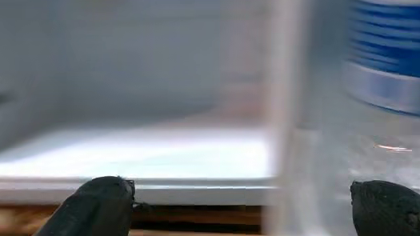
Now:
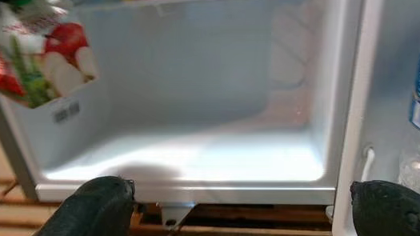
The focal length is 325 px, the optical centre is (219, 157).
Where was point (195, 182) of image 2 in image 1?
[132, 180]
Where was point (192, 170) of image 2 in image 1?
[131, 167]
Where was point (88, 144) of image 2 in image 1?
[17, 138]
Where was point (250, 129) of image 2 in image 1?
[203, 123]
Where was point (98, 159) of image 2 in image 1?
[25, 154]
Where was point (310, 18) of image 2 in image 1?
[267, 1]
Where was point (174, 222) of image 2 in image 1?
hidden
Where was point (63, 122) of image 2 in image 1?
out of view
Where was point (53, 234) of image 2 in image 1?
on the gripper
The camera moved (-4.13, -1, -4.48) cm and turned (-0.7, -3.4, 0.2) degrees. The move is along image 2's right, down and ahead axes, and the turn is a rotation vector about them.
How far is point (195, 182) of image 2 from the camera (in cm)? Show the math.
In image 1: (132, 180)
Lens distortion: small
Without the rotation = (132, 180) rotated by (0.7, 3.4, -0.2) degrees = (153, 176)
Shift in x = 153 - 195 = -42 px
Pixels from centre = 153 - 219 = -66 px
Depth = (focal length · move right - pixels from centre · move ahead) / shift = (325 · (-4.13) - (-66) · (-4.48)) / (-42) = (-1342.25 - 295.68) / (-42) = -1637.93 / (-42) = 39.0 cm
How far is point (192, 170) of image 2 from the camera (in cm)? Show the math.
In image 1: (131, 167)
Lens distortion: small
Without the rotation = (131, 167) rotated by (0.7, 3.4, -0.2) degrees = (151, 163)
Shift in x = 151 - 192 = -41 px
Pixels from centre = 151 - 219 = -68 px
Depth = (focal length · move right - pixels from centre · move ahead) / shift = (325 · (-4.13) - (-68) · (-4.48)) / (-41) = (-1342.25 - 304.64) / (-41) = -1646.89 / (-41) = 40.2 cm
